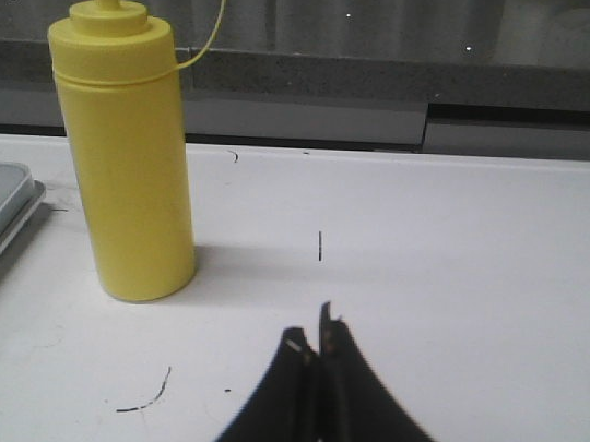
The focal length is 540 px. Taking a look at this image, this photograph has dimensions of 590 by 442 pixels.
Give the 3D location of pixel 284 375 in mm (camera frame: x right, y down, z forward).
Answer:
(-2, 26, 90)

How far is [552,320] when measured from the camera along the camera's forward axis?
0.345 meters

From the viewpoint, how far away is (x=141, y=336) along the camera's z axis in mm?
321

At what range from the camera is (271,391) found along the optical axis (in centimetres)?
8.6

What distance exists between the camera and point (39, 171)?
0.484 meters

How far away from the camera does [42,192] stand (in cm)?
41.3

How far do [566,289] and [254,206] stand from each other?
24.3cm

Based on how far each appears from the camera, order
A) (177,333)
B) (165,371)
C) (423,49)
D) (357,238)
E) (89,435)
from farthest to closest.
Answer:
(423,49), (357,238), (177,333), (165,371), (89,435)

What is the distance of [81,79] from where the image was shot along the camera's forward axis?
26.4 centimetres

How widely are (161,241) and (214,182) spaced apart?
16.3 centimetres

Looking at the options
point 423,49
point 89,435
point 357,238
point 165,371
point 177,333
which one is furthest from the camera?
point 423,49

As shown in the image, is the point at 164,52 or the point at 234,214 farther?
the point at 234,214

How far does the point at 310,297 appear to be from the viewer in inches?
14.02

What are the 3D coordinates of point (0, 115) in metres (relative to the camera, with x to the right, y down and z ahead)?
(-0.290, -0.105, 0.542)

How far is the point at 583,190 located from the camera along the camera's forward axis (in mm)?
491

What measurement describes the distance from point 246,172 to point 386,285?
19.0cm

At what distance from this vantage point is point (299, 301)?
1.156 ft

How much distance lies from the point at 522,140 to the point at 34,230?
1.479 ft

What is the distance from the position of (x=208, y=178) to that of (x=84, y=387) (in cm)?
23.7

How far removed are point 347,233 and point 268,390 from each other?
1.114ft

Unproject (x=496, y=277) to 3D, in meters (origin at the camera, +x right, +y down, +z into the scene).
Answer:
(0.143, 0.040, 0.380)

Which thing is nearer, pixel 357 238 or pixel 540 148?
pixel 357 238

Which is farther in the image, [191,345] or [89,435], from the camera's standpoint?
[191,345]
